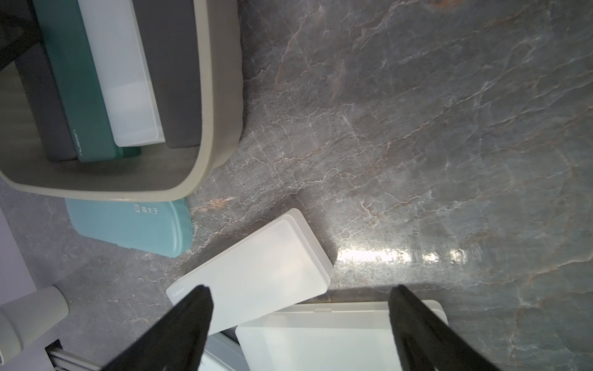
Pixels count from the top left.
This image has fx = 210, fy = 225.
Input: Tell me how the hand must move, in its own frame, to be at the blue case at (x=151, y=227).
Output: Left 16.9 cm / down 6.2 cm / forward 12.6 cm.
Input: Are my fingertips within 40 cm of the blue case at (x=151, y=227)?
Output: Yes.
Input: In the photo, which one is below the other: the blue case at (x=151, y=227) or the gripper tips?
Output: The gripper tips.
